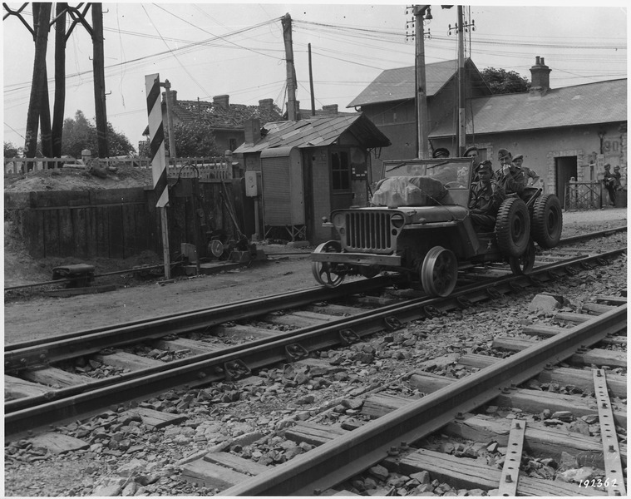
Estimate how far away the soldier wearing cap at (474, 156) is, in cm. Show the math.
Opposite edges: (465, 149), (478, 165)
Physical size ≈ 31.7 cm
Size in pixels = sqrt((478 - 465)^2 + (165 - 149)^2) = 21 px
Focal length ≈ 700 px
Depth = focal length * physical size / size in pixels = 700 * 31.7 / 21 = 1056.7 cm
